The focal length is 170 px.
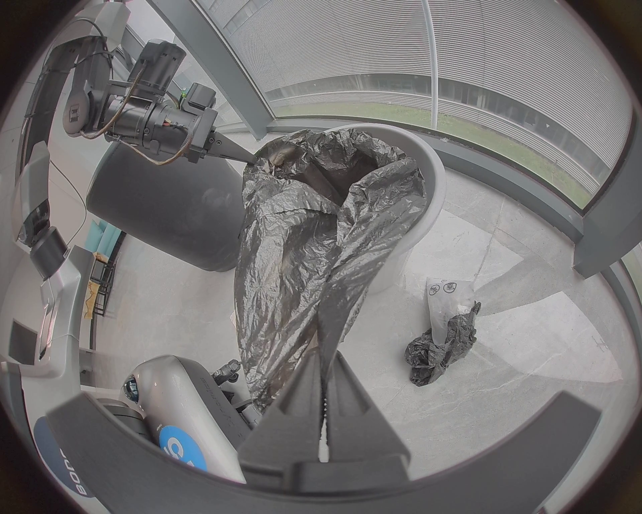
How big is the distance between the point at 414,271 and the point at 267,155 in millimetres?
350

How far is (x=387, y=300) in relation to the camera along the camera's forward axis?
342 mm

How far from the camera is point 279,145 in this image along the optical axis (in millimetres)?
220

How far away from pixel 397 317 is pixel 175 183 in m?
0.532

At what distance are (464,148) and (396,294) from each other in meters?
0.445

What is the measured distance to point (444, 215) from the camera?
0.345 m

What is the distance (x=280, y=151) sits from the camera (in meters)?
0.224

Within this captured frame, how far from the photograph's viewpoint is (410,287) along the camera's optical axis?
33.3 centimetres

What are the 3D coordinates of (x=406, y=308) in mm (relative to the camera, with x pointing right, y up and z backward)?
(175, -104, -322)

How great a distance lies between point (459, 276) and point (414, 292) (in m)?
0.100

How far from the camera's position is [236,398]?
0.330 metres

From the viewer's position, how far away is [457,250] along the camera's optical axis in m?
0.309

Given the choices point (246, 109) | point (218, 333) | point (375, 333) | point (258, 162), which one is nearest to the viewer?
point (258, 162)

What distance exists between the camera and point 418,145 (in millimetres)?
169

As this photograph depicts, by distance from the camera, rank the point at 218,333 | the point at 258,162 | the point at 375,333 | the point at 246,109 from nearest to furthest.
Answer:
the point at 258,162 → the point at 375,333 → the point at 218,333 → the point at 246,109

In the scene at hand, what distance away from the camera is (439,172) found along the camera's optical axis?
0.485 ft

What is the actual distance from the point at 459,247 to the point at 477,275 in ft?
0.233

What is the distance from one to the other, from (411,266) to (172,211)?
20.93 inches

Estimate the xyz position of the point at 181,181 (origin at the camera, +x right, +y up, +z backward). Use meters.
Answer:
(-0.289, 0.158, -0.280)

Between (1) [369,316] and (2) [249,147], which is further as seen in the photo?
(2) [249,147]

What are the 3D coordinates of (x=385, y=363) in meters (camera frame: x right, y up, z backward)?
(0.128, -0.207, -0.294)

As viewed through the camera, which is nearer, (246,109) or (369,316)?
(369,316)
